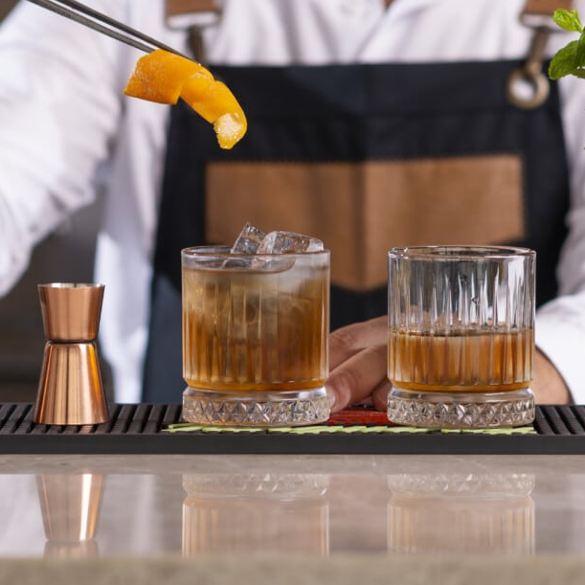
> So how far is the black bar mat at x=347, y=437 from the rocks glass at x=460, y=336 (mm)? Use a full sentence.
The 3D distance between the black bar mat at x=347, y=437 and the rocks glass at x=460, y=336 comes to 83 millimetres.
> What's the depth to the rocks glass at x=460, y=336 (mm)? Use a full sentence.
Along the camera's viewing axis, the rocks glass at x=460, y=336 is 1117 millimetres out.
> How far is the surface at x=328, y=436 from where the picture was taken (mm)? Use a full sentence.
Relative to the camera, the surface at x=328, y=436 sits at a depth of 1110 millimetres.
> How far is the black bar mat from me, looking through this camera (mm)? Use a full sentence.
By my estimate, the black bar mat is 1108 millimetres from the camera.
